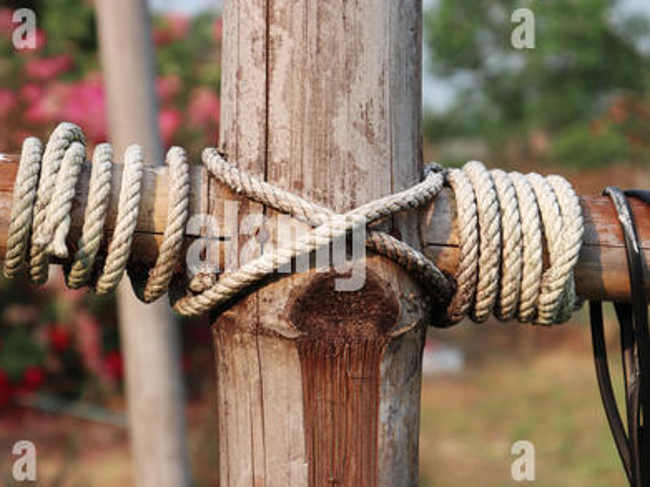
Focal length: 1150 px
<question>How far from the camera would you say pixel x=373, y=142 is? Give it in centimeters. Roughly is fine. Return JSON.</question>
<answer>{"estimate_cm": 52}</answer>
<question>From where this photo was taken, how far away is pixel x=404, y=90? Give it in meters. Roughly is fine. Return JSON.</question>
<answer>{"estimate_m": 0.53}</answer>
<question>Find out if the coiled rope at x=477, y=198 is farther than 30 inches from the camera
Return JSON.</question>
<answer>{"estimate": false}</answer>
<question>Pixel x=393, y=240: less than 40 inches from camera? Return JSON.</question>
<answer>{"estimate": true}</answer>
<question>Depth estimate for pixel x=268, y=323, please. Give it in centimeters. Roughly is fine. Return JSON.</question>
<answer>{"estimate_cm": 52}</answer>
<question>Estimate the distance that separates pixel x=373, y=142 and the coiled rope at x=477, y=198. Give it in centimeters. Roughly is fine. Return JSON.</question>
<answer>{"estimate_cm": 6}</answer>
